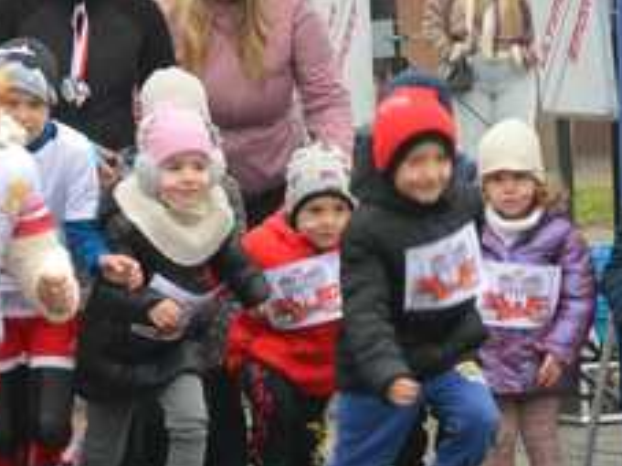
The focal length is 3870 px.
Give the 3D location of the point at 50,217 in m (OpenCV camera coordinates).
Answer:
(-0.71, -0.04, 10.53)

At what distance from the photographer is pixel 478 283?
34.2ft

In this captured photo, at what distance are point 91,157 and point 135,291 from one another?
43cm

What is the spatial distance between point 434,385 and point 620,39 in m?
2.65

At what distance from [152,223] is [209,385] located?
0.96 m

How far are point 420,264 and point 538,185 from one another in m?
2.02

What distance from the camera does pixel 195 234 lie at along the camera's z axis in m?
11.2

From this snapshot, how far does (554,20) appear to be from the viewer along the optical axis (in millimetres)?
15932

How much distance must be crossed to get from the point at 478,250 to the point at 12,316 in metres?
1.48

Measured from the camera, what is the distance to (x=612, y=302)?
11820mm

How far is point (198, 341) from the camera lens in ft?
37.4

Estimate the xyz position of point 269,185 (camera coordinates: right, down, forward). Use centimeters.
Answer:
(-13, -15, 1237)

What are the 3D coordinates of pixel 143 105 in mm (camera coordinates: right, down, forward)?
(-503, -383, 11642)

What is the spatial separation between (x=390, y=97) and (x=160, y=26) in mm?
1813

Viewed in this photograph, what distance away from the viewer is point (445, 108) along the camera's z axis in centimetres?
1044

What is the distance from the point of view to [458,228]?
409 inches

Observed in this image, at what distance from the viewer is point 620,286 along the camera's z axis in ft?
38.5

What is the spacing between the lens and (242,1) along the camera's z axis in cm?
1230
